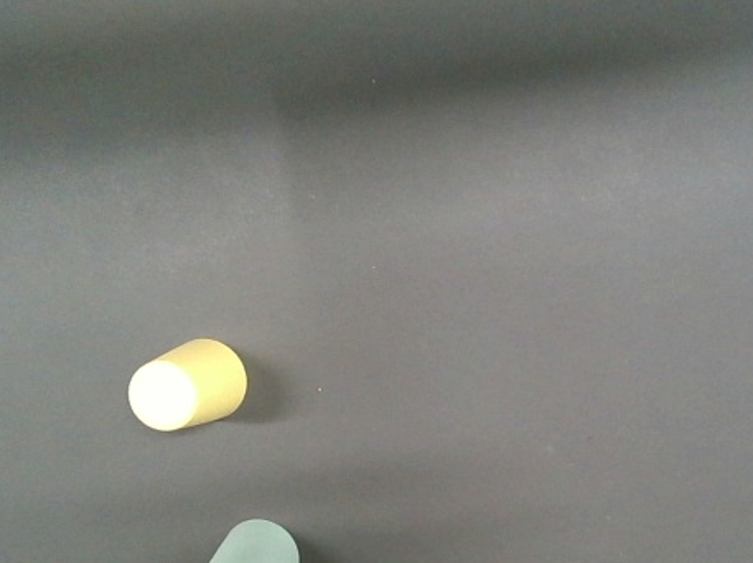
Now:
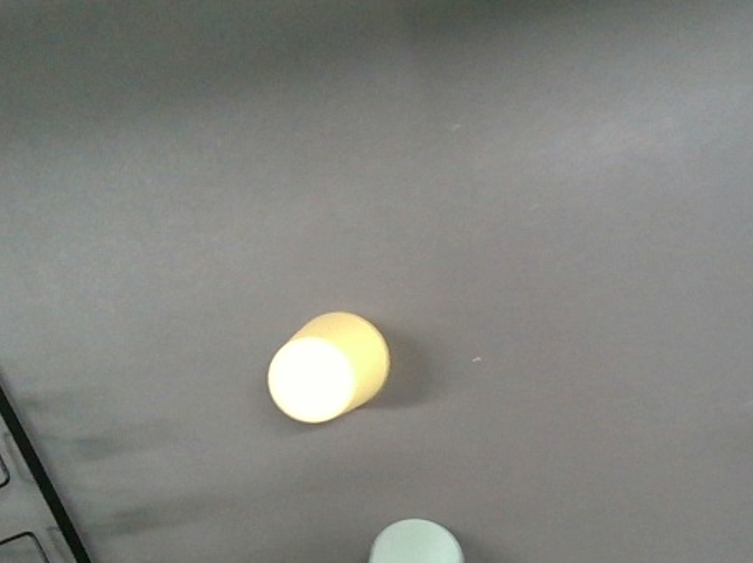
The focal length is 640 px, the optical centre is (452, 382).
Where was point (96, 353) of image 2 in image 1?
[4, 352]
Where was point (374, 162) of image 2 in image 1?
[247, 218]
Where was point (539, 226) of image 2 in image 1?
[379, 284]
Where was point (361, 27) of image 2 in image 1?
[244, 108]
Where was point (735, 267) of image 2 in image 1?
[541, 334]
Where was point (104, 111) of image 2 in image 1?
[28, 153]
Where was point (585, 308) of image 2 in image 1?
[414, 356]
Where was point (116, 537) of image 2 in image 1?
[7, 510]
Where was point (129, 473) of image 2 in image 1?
[24, 456]
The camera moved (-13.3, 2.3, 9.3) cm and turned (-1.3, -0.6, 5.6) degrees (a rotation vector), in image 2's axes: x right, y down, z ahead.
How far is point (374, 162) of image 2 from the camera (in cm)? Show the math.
Match in image 1: (247, 218)
Lens distortion: small
Corrected for the turn = (247, 218) rotated by (1.3, 0.6, -5.6) degrees = (237, 224)
Disparity in x = 237 - 374 = -137 px
Pixels from centre = 237 - 452 = -215 px
Depth = (focal length * move right - pixels from centre * move ahead) / disparity = (640 * (-13.3) - (-215) * 9.3) / (-137) = (-8512 - (-1999.5)) / (-137) = -6512.5 / (-137) = 47.5 cm
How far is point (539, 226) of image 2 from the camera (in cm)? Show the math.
Match in image 1: (379, 284)
Lens distortion: small
Corrected for the turn = (379, 284) rotated by (1.3, 0.6, -5.6) degrees = (376, 277)
Disparity in x = 376 - 539 = -163 px
Pixels from centre = 376 - 452 = -76 px
Depth = (focal length * move right - pixels from centre * move ahead) / disparity = (640 * (-13.3) - (-76) * 9.3) / (-163) = (-8512 - (-706.8)) / (-163) = -7805.2 / (-163) = 47.9 cm
